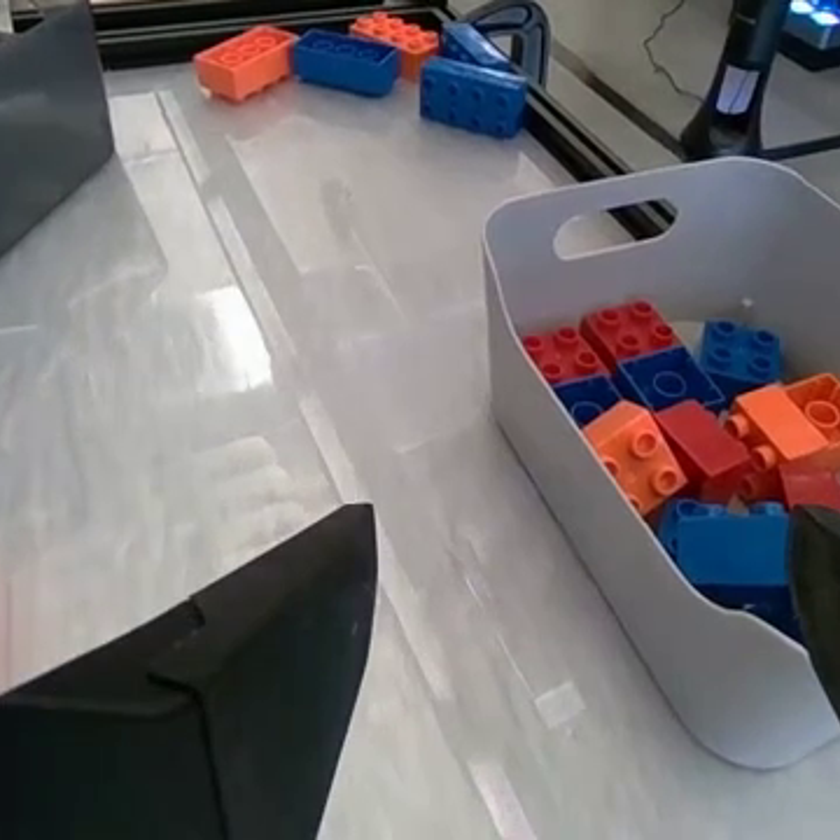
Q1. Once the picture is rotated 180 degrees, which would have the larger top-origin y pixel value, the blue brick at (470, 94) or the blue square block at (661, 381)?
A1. the blue brick

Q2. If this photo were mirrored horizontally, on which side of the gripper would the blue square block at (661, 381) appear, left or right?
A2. left

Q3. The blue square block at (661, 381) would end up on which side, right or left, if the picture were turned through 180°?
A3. left

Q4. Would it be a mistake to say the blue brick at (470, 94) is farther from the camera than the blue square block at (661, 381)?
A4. no

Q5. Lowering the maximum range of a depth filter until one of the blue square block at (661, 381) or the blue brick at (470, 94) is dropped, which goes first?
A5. the blue brick

